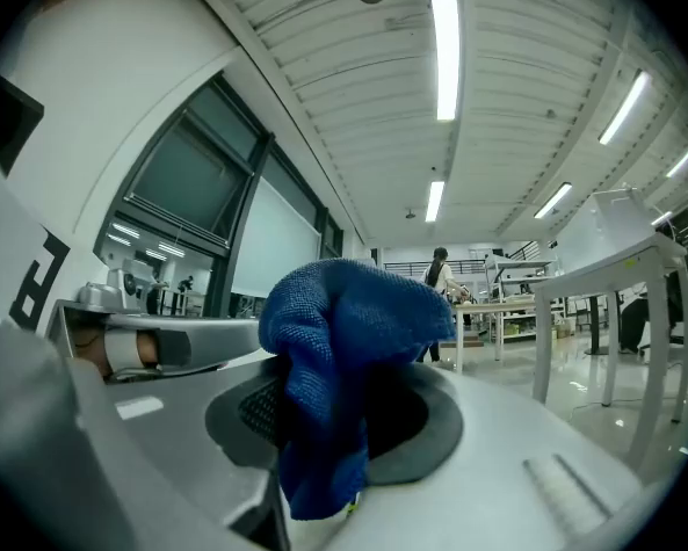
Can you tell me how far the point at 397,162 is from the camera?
2.27 metres

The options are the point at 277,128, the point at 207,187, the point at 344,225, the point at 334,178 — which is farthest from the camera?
the point at 344,225

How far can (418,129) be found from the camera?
1.69 metres

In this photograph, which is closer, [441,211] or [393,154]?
[393,154]

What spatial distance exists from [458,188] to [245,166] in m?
3.20

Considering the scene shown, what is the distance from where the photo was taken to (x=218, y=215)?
1220 mm

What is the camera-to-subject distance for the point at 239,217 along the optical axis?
1.28m

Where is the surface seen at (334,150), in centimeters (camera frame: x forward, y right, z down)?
(212.1, -11.8, -174.2)

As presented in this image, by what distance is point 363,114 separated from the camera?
62.32 inches

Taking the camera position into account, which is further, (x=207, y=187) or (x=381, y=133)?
(x=381, y=133)

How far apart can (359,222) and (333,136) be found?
2115 mm

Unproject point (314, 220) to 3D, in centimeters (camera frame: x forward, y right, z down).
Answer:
(295.9, -50.5, -95.5)

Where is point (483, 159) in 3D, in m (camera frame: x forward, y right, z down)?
(1.893, 2.051, -1.668)

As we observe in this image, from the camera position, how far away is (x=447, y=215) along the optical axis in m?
3.35

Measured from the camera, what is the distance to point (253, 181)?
4.540 ft

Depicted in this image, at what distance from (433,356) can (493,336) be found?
2569 millimetres

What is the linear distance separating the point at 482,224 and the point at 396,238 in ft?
7.09

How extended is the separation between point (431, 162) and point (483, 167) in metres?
0.87

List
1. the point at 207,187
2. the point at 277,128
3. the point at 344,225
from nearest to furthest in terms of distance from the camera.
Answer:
the point at 207,187 → the point at 277,128 → the point at 344,225

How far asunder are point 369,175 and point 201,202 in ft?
7.81

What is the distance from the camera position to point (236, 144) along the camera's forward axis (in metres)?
1.32

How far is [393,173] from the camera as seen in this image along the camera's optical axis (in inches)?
97.67

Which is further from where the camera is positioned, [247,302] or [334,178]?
[334,178]
